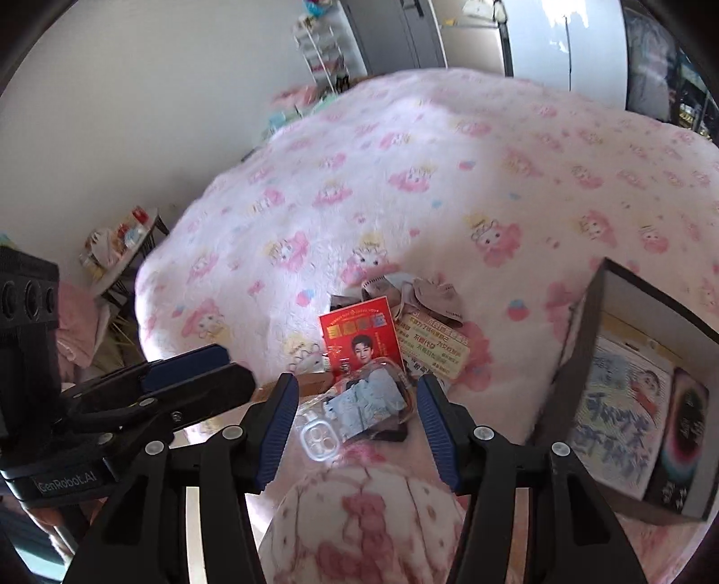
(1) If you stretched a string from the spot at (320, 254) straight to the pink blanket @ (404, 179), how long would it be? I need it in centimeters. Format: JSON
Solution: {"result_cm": 22.6}
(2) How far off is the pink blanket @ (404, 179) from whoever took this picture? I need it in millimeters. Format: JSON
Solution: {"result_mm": 493}
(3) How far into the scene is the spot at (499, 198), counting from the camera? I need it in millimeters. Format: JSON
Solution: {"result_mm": 399}
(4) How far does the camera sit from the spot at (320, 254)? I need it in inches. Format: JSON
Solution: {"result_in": 17.7}
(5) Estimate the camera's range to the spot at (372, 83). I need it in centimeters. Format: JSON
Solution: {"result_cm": 91.6}
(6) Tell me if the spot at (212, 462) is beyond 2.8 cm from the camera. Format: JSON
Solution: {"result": true}
